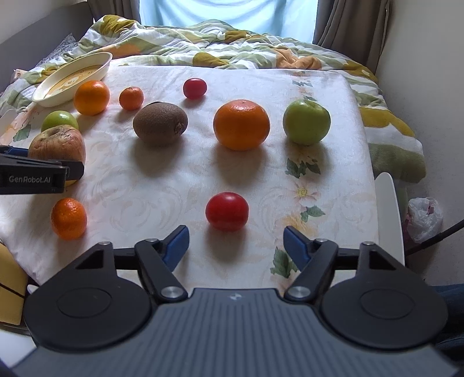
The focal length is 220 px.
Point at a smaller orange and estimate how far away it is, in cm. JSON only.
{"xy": [68, 219], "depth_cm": 13.6}
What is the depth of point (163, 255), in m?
0.09
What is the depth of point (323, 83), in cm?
32.2
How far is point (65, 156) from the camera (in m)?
0.16
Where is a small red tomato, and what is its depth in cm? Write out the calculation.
Position in the image: (226, 211)
Edges: (205, 210), (248, 213)
Span in pixels = √((248 - 205)² + (213 - 210)²) = 43 px
Actual span ≈ 3.2 cm
Distance from the camera = focal length × actual span / span in pixels = 220 × 3.2 / 43 = 16.4 cm
